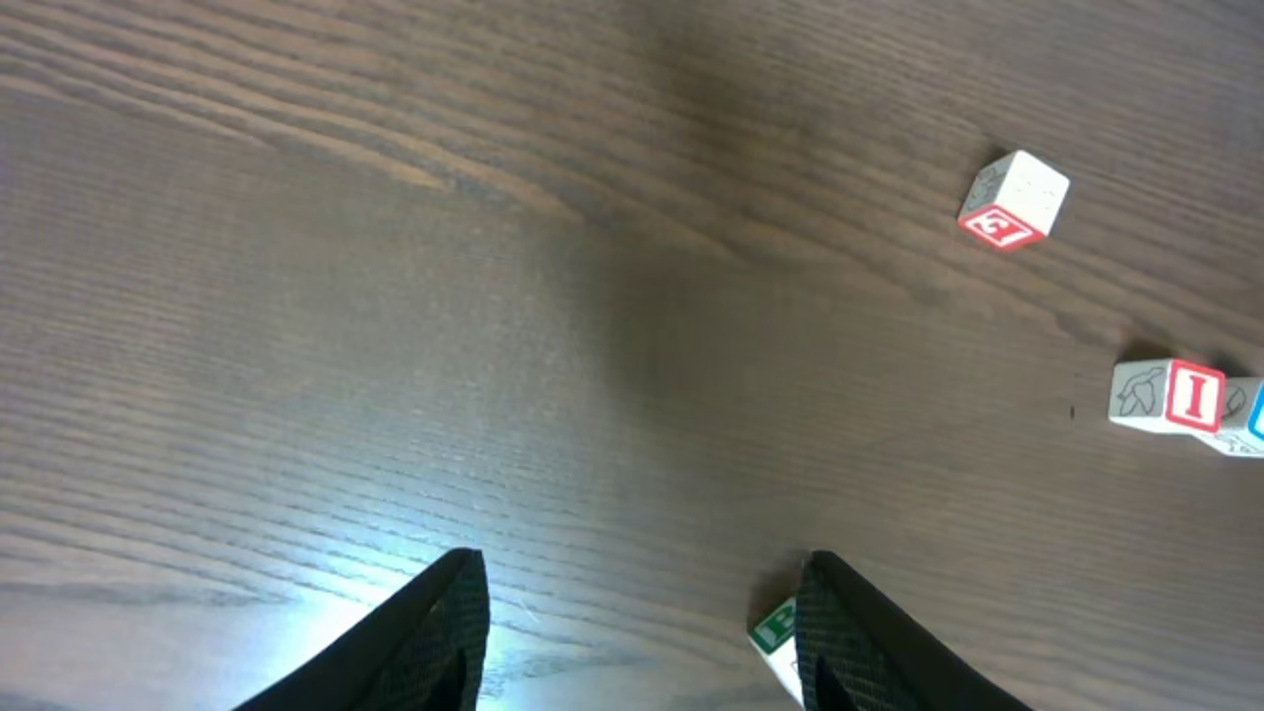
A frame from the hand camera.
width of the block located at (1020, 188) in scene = 40 mm
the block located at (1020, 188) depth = 287 mm
